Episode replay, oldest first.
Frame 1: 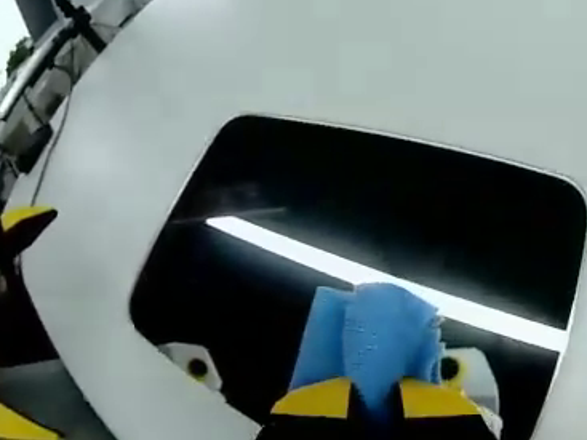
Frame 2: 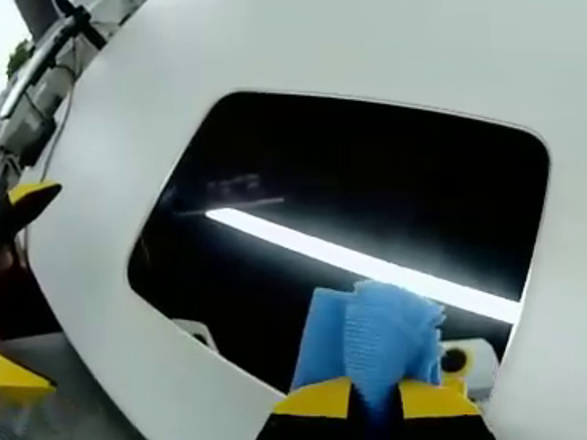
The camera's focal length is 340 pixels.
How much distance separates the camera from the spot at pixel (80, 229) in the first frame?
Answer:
28.0 centimetres
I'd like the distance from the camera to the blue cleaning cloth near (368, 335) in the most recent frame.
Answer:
10.4 centimetres
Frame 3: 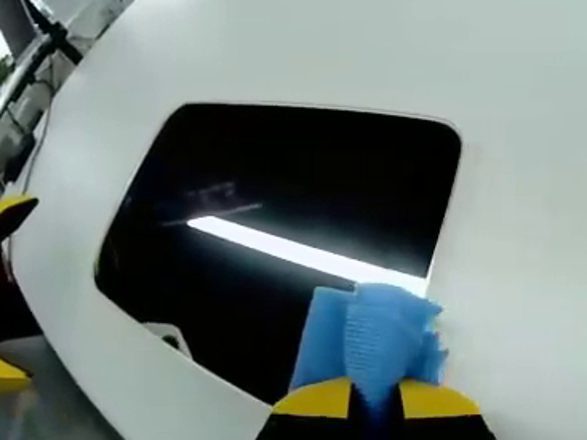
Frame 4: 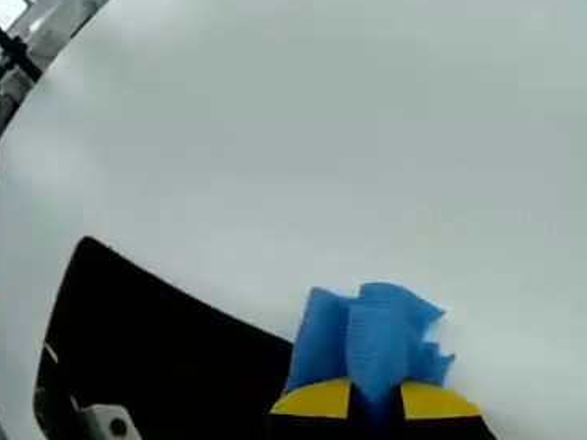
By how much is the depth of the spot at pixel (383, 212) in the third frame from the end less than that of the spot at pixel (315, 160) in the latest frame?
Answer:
2.8 centimetres
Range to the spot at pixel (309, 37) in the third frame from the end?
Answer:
24.9 centimetres
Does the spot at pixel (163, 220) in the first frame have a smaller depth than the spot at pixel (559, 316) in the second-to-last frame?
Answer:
no
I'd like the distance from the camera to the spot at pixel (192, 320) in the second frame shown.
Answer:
17.8 centimetres
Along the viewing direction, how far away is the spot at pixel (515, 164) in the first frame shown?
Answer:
13.6 centimetres
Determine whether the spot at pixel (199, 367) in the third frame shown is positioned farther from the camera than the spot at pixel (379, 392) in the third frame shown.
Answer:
yes
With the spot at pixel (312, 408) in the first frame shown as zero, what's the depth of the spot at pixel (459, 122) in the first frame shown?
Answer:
8.3 centimetres
